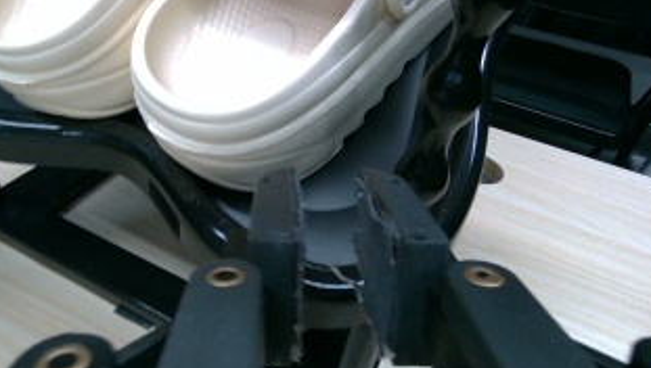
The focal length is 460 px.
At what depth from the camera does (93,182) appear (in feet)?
1.06

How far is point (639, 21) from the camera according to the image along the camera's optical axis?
91.1cm

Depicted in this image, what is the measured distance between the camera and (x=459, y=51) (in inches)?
4.54

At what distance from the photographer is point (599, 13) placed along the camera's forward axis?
933 millimetres

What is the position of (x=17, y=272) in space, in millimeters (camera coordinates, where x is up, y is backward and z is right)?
(-54, -259, -186)

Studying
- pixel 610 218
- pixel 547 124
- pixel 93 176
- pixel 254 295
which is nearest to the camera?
pixel 254 295

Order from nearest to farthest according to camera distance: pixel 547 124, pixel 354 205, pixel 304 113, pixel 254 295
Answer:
pixel 254 295, pixel 304 113, pixel 354 205, pixel 547 124

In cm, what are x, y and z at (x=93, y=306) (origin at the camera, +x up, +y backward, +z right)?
(-7.0, -25.1, -13.3)

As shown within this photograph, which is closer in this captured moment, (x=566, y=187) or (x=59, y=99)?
(x=59, y=99)

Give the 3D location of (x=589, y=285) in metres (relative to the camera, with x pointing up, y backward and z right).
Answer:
(-0.069, -0.326, 0.179)

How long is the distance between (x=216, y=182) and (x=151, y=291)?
4.31 inches

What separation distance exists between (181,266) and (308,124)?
0.17 m

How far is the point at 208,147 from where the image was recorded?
0.524 feet

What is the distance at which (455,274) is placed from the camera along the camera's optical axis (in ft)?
0.24

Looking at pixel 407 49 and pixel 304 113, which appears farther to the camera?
pixel 407 49

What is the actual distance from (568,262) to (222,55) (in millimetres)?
290

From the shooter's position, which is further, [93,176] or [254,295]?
[93,176]

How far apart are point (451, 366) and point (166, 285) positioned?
214mm

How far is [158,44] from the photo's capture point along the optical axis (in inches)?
6.70

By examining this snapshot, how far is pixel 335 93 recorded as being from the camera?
0.16 metres

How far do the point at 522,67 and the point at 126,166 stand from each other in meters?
1.20

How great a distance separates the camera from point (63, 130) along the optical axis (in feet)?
0.63

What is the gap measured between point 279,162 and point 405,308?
0.326 ft
